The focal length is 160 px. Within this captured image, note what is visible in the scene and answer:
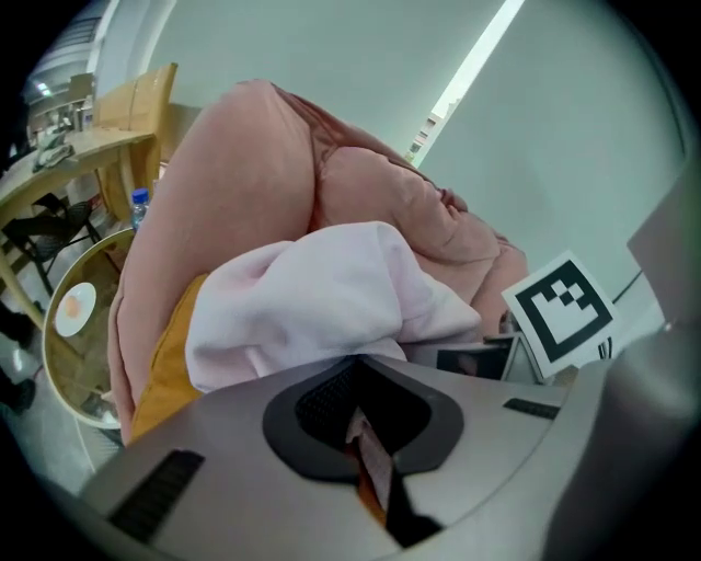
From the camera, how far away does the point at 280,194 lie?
123mm

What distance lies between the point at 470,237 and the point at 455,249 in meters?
0.045

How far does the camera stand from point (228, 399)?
0.050 metres

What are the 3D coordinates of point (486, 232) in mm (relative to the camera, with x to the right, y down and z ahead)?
(252, -85, 256)

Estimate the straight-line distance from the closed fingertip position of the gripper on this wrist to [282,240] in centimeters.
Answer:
11.3

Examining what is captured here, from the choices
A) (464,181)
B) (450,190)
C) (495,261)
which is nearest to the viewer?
(450,190)

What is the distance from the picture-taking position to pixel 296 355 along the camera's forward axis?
90 millimetres

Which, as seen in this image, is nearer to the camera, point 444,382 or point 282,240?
point 444,382

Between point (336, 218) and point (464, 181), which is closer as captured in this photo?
point (336, 218)

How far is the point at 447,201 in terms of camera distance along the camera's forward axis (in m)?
0.228

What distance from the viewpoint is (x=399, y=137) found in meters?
0.413

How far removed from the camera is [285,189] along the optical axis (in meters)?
0.125

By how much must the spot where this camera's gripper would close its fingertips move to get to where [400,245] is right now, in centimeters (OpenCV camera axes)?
(3.1, -7.9, 1.9)

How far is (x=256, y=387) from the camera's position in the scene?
0.062 meters

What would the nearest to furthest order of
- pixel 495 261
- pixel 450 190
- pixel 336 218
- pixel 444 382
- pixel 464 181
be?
pixel 444 382 → pixel 336 218 → pixel 450 190 → pixel 495 261 → pixel 464 181

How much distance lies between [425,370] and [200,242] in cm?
15.4

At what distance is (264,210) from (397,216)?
14.6 cm

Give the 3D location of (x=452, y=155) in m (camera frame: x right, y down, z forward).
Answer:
(0.272, -0.335, 0.347)

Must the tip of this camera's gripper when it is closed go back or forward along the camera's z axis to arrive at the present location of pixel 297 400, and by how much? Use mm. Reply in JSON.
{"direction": "back", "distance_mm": 54}

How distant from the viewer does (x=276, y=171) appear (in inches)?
4.47

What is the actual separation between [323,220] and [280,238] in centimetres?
6.2

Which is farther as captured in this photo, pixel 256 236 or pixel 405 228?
pixel 405 228

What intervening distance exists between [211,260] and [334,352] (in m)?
0.099

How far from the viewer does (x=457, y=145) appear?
32.8 centimetres

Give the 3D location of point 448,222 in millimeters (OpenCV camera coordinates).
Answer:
(136, -78, 209)

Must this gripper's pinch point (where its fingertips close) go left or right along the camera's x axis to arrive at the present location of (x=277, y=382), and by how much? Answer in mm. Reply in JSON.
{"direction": "left", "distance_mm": 44}

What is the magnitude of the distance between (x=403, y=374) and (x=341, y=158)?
212 mm
